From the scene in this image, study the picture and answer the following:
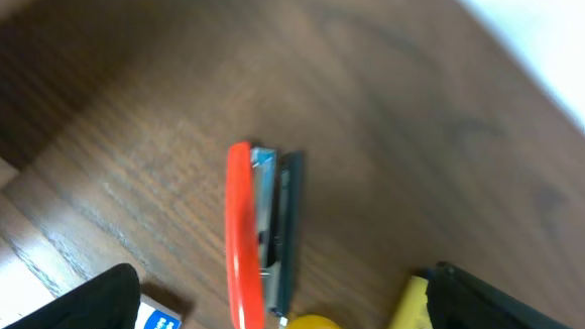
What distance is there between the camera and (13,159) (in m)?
0.165

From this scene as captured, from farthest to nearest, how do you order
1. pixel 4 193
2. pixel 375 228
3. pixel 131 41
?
1. pixel 375 228
2. pixel 131 41
3. pixel 4 193

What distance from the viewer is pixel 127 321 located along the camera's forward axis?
8.7 centimetres

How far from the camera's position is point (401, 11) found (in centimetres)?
25.0

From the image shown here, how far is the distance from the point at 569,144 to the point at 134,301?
13.42 inches

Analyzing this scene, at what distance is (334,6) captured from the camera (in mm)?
233

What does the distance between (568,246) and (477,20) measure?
0.195 meters

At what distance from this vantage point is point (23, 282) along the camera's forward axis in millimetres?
159

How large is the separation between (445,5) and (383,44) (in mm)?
70

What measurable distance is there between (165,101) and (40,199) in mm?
84

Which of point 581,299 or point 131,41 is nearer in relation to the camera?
point 131,41

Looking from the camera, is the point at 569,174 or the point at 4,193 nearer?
the point at 4,193

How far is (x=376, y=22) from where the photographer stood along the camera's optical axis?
242 mm

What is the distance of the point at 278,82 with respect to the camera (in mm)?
214

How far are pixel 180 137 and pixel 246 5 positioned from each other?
0.323 feet

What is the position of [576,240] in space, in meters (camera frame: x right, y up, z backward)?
(0.229, -0.061, -0.270)

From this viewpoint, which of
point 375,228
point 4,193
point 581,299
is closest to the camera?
point 4,193

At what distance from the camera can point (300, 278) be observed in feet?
0.658

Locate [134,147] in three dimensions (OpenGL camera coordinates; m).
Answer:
(-0.090, 0.010, -0.183)

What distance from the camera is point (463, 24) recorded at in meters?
0.266

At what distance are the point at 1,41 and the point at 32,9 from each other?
0.025 metres

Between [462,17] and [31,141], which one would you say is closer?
[31,141]

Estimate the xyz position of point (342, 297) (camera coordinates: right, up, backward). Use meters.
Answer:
(0.031, -0.084, -0.207)
